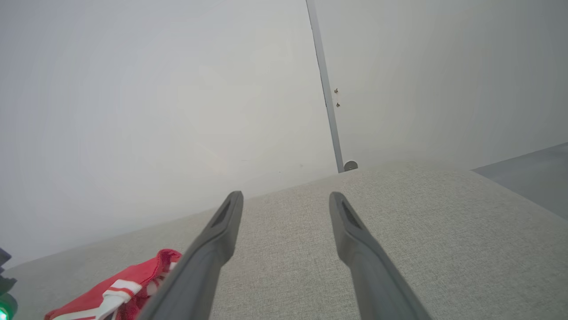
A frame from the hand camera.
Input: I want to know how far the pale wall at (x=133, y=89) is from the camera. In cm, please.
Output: Depth: 51.0 cm.
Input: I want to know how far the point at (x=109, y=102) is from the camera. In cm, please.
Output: Depth: 51.7 cm.
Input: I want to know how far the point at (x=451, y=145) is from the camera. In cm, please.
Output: Depth: 69.3 cm.
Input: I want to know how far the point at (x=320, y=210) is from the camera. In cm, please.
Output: Depth: 32.1 cm.
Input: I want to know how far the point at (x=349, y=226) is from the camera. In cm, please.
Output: Depth: 8.4 cm.
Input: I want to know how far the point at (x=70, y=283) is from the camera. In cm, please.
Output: Depth: 32.1 cm.
